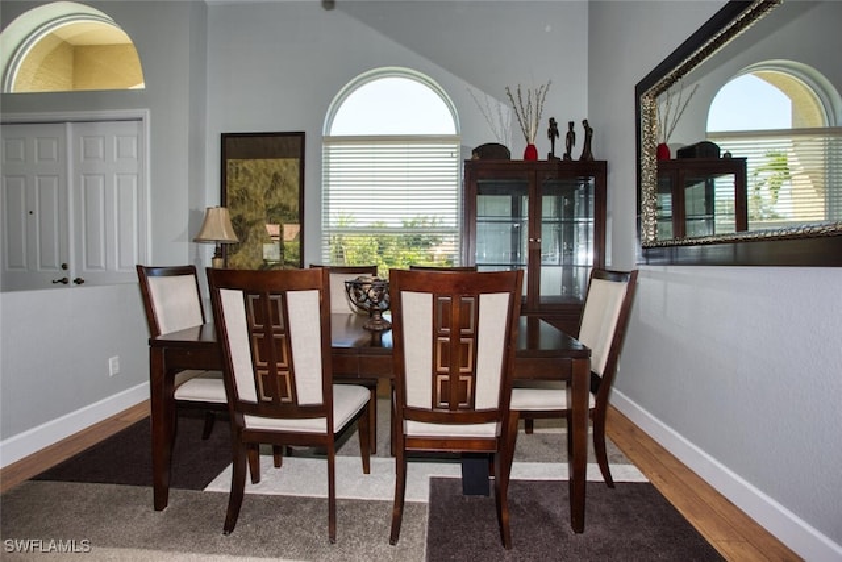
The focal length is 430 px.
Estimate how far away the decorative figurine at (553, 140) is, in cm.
355.3
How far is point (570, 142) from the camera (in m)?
3.451
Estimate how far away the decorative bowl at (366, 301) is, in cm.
198.1
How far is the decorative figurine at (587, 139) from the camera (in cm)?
341.2
